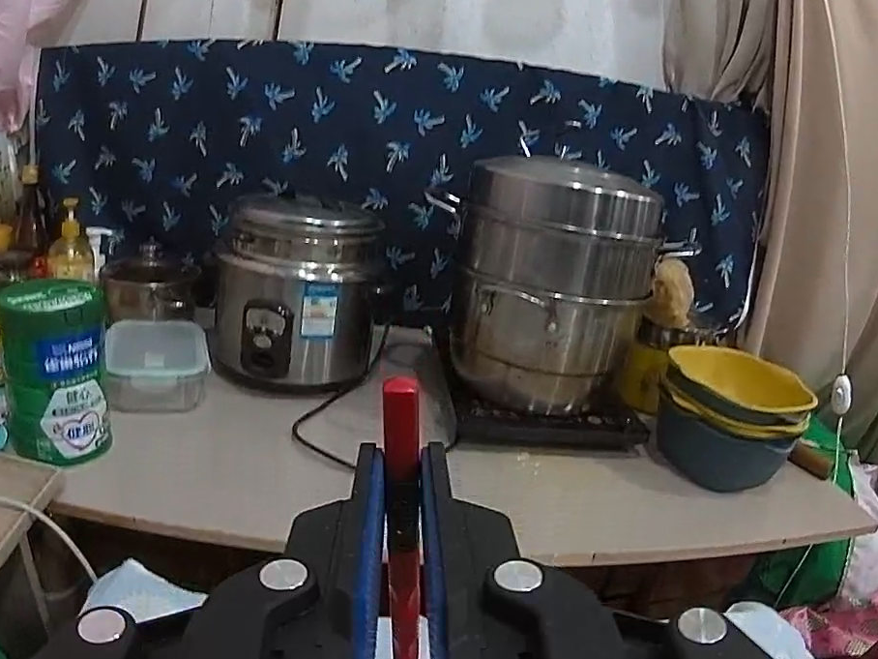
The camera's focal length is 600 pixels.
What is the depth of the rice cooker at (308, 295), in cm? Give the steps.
Real size ≈ 22.6 cm
Opposite edges: (217, 286), (375, 303)
Apparent size = sqrt((375 - 217)^2 + (303 - 286)^2) = 159 px
Distance from the camera = focal length * real size / apparent size = 600 * 22.6 / 159 = 85.3 cm
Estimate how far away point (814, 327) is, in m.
0.97
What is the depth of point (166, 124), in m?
0.99
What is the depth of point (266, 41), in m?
0.95
